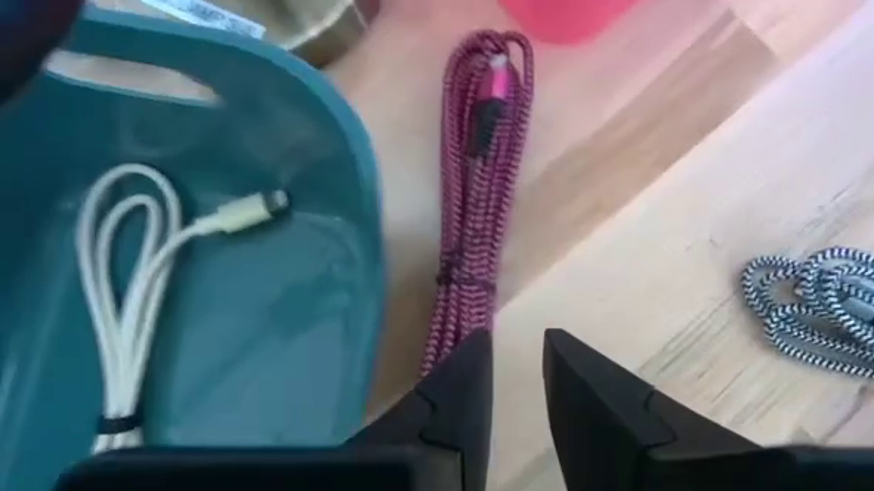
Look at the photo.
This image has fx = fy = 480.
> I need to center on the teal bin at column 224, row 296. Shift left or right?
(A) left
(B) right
A
